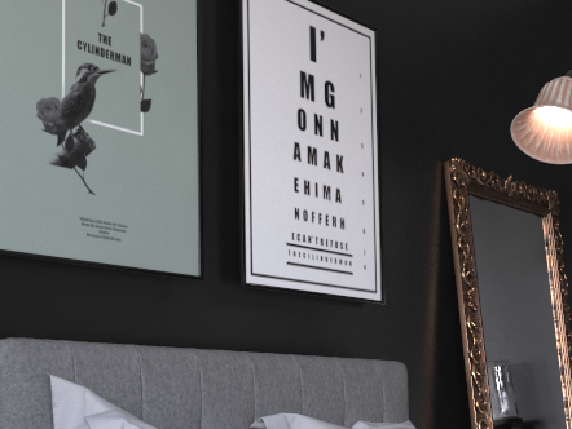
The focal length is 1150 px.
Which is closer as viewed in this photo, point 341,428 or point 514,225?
point 341,428

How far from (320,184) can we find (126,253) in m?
0.97

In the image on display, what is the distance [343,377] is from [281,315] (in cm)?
30

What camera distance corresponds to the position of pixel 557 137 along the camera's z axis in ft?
14.2

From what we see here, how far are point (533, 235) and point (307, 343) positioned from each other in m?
1.76

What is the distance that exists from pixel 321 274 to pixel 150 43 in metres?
1.02

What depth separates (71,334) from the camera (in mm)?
3231

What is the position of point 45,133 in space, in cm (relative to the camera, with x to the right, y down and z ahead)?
(-64, -21, 320)

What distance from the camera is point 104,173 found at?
334 cm

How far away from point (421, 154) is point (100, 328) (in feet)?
6.20

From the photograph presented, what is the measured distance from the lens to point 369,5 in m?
4.59

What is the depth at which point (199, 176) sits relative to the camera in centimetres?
363

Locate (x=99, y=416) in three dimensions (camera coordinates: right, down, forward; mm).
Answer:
(-462, 503, 2867)

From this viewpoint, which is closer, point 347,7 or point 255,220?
point 255,220

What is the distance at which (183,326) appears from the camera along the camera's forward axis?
356 cm

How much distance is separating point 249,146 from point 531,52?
232 cm

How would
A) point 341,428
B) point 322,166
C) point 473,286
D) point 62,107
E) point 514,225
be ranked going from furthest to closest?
1. point 514,225
2. point 473,286
3. point 322,166
4. point 341,428
5. point 62,107

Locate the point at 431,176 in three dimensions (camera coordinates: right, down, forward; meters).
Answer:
(0.61, -0.16, 4.79)

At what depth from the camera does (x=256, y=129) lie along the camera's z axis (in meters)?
3.88

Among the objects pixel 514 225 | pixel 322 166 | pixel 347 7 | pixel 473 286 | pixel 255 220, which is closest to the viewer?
pixel 255 220

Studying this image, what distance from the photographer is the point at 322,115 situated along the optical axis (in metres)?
4.17

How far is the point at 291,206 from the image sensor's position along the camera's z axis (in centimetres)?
397

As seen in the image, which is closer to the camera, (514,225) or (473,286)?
(473,286)
